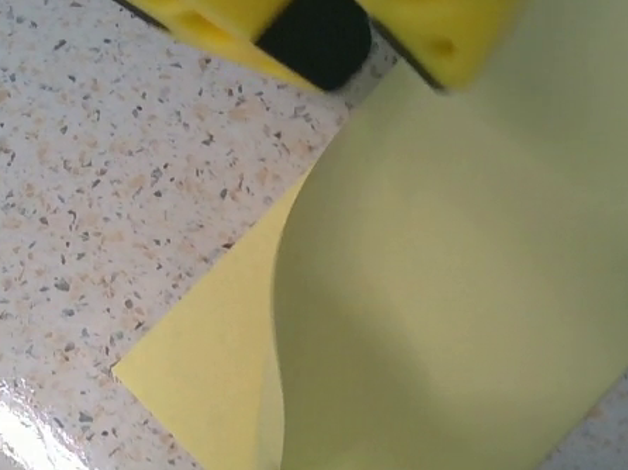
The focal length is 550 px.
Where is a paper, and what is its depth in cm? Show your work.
Pixel: (494, 242)
Endpoints: (355, 116), (624, 368)
Size in the image = √((624 − 355)² + (368 − 116)²) = 369 px
Actual size ≈ 9.6 cm
Depth = focal length × actual size / size in the image = 550 × 9.6 / 369 = 14.3 cm
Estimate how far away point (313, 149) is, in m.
0.16
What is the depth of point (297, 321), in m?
0.14
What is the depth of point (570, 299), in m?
0.14
